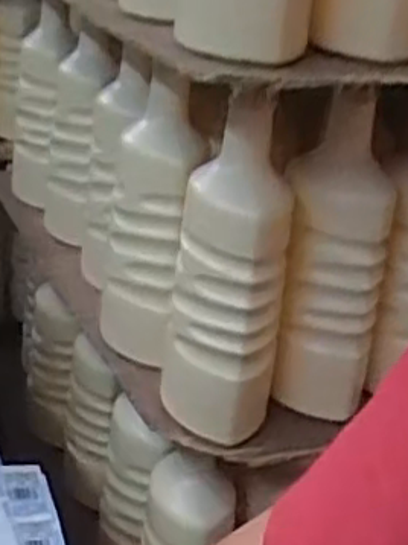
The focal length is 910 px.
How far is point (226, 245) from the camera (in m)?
0.560
